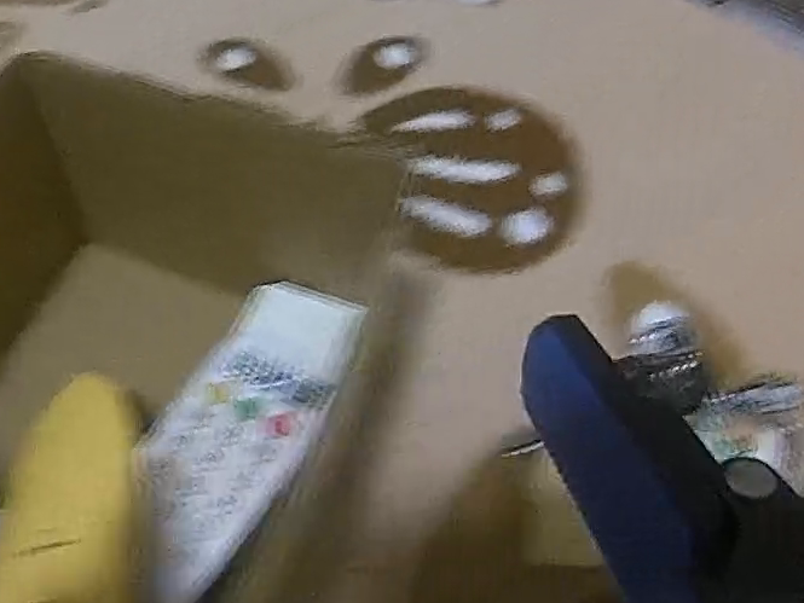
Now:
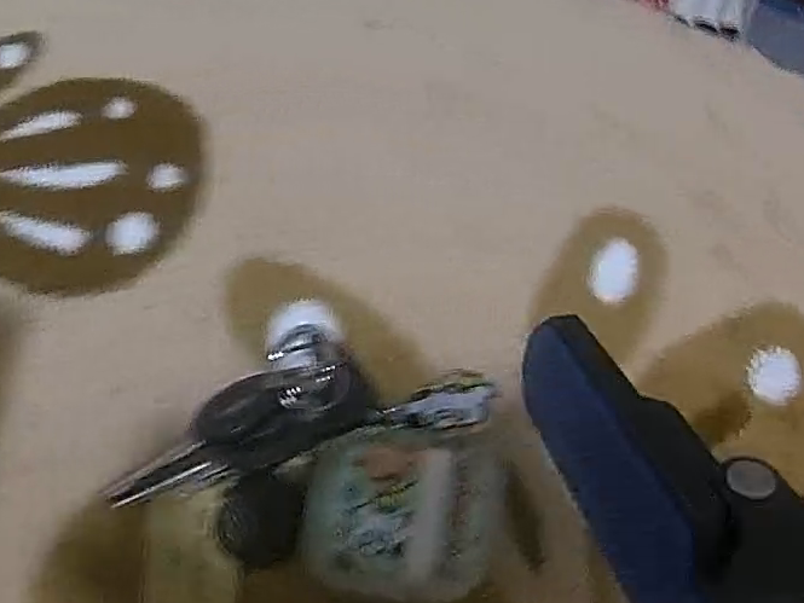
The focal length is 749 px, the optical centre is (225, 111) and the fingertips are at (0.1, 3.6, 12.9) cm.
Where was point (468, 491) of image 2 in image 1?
[791, 458]
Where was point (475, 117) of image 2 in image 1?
[782, 175]
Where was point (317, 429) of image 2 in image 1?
[681, 403]
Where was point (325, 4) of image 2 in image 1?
[662, 58]
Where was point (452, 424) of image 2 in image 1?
[776, 410]
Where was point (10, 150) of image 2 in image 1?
[407, 140]
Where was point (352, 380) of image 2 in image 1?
[701, 370]
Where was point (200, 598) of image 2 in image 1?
[576, 539]
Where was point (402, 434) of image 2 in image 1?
[741, 412]
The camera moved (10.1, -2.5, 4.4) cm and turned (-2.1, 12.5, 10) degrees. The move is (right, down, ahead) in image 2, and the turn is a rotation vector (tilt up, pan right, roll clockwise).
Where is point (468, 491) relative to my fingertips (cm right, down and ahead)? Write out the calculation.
Match in image 1: (791, 458)
Lens distortion: too large to triangulate
Estimated depth ≈ 18.2 cm
Right of the camera ≈ 6.8 cm
Down from the camera ≈ 10.6 cm
From the fingertips = (right, down, depth) − fingertips = (6.8, 10.6, 18.2) − (0.1, 3.6, 12.9) = (6.7, 7.0, 5.3) cm
Would the fingertips close on that exact spot? no
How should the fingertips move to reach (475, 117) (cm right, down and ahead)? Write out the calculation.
Match in image 1: (782, 175)
Lens distortion: too large to triangulate
Estimated depth ≈ 30.8 cm
Right of the camera ≈ 10.7 cm
Down from the camera ≈ 0.3 cm
From the fingertips = (right, down, depth) − fingertips = (10.7, 0.3, 30.8) − (0.1, 3.6, 12.9) = (10.6, -3.3, 17.9) cm
Would the fingertips close on that exact spot? no
